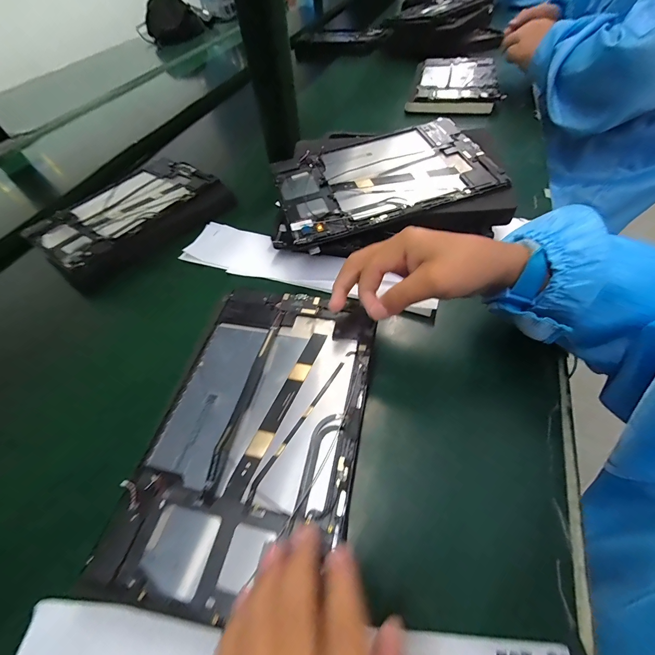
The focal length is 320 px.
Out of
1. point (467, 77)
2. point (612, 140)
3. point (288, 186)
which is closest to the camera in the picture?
point (288, 186)

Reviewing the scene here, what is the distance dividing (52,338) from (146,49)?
49.94 inches

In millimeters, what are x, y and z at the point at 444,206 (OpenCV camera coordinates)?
(121, -125, 326)

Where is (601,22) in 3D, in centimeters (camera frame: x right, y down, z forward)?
(40.5, -45.2, 46.7)

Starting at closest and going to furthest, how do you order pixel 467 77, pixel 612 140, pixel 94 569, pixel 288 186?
1. pixel 94 569
2. pixel 288 186
3. pixel 612 140
4. pixel 467 77

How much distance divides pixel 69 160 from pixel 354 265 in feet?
7.488

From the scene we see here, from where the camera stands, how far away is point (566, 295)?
0.693ft

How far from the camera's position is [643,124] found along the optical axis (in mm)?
497

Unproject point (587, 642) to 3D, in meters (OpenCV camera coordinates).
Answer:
(0.145, 0.175, 0.176)

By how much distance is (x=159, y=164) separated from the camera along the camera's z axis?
51.8 cm

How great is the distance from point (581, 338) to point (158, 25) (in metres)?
1.556

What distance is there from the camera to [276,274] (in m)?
0.364

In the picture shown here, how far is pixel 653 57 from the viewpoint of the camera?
0.418m

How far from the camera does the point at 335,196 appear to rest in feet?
1.146

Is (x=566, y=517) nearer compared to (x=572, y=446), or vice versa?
(x=566, y=517)

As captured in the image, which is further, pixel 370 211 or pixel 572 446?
pixel 370 211

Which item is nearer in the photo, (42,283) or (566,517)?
(566,517)

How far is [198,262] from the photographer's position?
1.282 ft

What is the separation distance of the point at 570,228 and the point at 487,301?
0.070 metres

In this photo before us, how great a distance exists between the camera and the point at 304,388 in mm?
252

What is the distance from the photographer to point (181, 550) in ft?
0.639

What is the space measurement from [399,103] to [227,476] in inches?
28.01

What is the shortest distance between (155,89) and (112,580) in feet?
5.645
